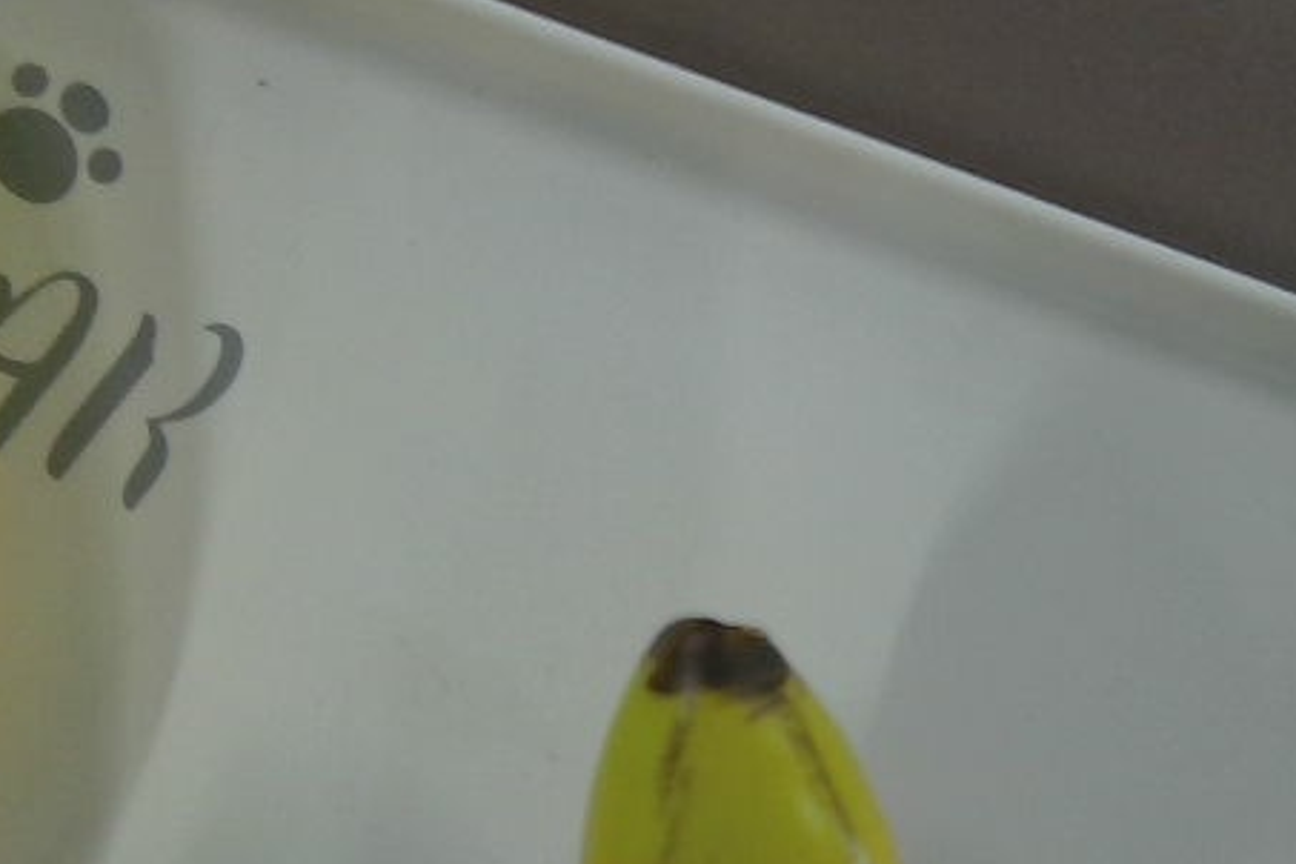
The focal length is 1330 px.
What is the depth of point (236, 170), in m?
0.19
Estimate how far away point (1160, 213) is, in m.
0.19
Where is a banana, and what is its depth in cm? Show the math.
Position in the image: (739, 851)
Endpoints: (590, 809), (879, 809)
Apparent size = 879 - 590 = 289 px
Actual size ≈ 3.0 cm
Depth = focal length × actual size / apparent size = 1330 × 3.0 / 289 = 13.8 cm
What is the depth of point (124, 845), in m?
0.19
